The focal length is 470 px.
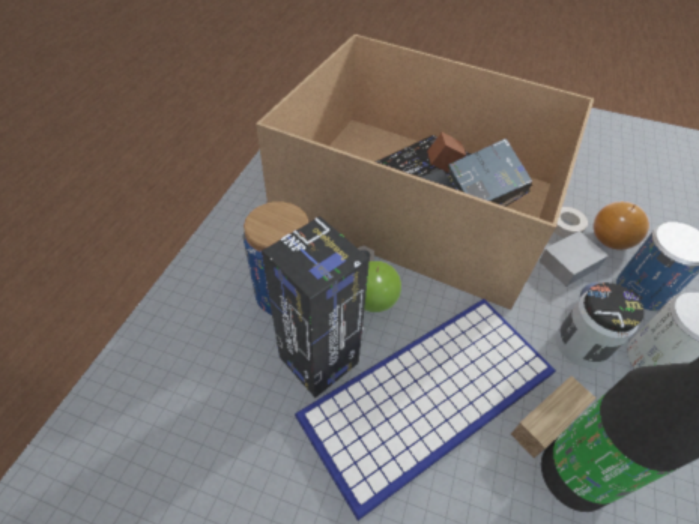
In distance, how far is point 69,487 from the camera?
499 millimetres

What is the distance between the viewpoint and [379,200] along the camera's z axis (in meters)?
0.625

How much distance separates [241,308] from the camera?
0.646 m

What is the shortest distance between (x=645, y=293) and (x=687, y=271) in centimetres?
6.4

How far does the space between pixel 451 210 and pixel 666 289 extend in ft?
1.030

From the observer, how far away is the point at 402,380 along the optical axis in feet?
1.866

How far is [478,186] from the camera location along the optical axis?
64.6 cm

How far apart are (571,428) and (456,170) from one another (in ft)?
1.178

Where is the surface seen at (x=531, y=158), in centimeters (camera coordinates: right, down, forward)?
(31.4, -18.0, 81.0)

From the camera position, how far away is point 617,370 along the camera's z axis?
0.606m

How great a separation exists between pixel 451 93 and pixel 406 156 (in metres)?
0.134

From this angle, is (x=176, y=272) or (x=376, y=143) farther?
(x=376, y=143)

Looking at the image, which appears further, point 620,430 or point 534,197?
point 534,197

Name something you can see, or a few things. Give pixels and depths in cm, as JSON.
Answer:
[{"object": "can", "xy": [666, 265], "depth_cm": 59.8}, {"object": "block", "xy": [573, 258], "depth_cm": 68.3}, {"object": "keyboard", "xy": [420, 404], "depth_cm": 55.1}, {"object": "cube", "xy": [445, 152], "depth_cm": 71.7}]

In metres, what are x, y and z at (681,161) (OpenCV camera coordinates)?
(0.630, -0.192, 0.887)

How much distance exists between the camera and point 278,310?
1.617 ft

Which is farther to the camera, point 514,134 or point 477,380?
point 514,134

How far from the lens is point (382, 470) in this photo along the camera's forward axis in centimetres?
50.5
